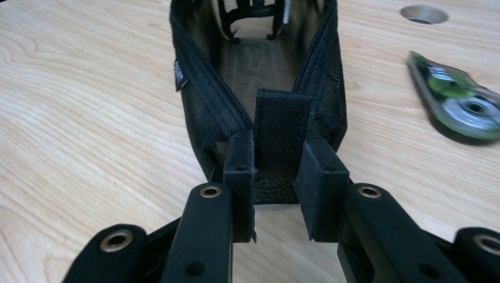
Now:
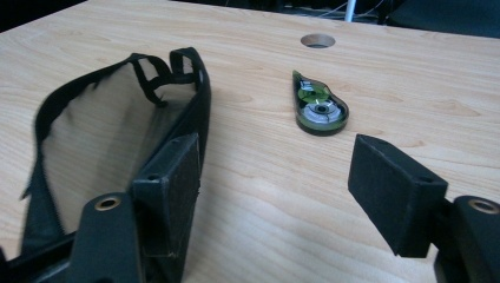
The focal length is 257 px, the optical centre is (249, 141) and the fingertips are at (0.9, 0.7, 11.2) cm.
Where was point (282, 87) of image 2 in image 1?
[395, 73]
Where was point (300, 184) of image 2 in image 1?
[466, 217]
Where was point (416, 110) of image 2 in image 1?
out of view
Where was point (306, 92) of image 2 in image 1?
[441, 82]
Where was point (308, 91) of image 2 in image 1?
[445, 81]
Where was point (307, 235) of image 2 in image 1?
out of view
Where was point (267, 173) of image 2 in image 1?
[411, 196]
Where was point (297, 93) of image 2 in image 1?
[427, 83]
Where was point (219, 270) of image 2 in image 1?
out of view
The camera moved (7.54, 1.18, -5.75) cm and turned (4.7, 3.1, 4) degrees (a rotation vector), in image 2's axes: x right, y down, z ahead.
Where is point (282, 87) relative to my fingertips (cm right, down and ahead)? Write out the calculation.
Same point in image 1: (395, 73)
Lens distortion: small
Corrected for the turn = (395, 73) rotated by (-4.7, -3.1, -4) degrees = (371, 88)
Parallax in x = 371 − 282 = 89 px
Pixels from centre = 371 − 249 = 122 px
Depth = (focal length × move right − pixels from centre × move ahead) ÷ parallax = (257 × 7.54 − 122 × (-5.75)) ÷ 89 = (1937.78 − (-701.5)) ÷ 89 = 2639.28 ÷ 89 = 29.7 cm
Right of the camera = (x − centre x) × depth ÷ focal length = (282 − 249) × 29.7 ÷ 257 = 3.8 cm
Down from the camera = (y − centre y) × depth ÷ focal length = (87 − 141) × 29.7 ÷ 257 = -6.2 cm
From the fingertips = (right, down, depth) − fingertips = (3.8, -6.2, 29.7) − (0.9, 0.7, 11.2) = (2.9, -6.9, 18.5) cm
Between the fingers? no
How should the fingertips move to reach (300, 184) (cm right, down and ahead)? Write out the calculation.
Same point in image 1: (466, 217)
Lens distortion: small
Corrected for the turn = (466, 217) rotated by (-4.7, -3.1, -4) degrees = (453, 222)
Parallax in x = 453 − 300 = 153 px
Pixels from centre = 453 − 249 = 204 px
Depth = (focal length × move right − pixels from centre × move ahead) ÷ parallax = (257 × 7.54 − 204 × (-5.75)) ÷ 153 = (1937.78 − (-1173)) ÷ 153 = 3110.78 ÷ 153 = 20.3 cm
Right of the camera = (x − centre x) × depth ÷ focal length = (300 − 249) × 20.3 ÷ 257 = 4.0 cm
Down from the camera = (y − centre y) × depth ÷ focal length = (184 − 141) × 20.3 ÷ 257 = 3.4 cm
From the fingertips = (right, down, depth) − fingertips = (4.0, 3.4, 20.3) − (0.9, 0.7, 11.2) = (3.1, 2.7, 9.1) cm
Between the fingers? no
